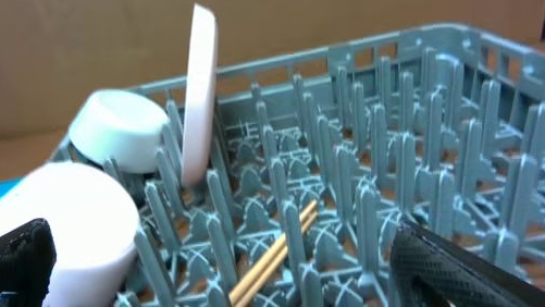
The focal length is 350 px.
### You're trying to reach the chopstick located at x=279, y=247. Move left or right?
right

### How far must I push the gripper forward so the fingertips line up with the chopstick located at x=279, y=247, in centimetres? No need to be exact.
about 14 cm

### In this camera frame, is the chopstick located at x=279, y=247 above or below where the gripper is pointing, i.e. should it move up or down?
down

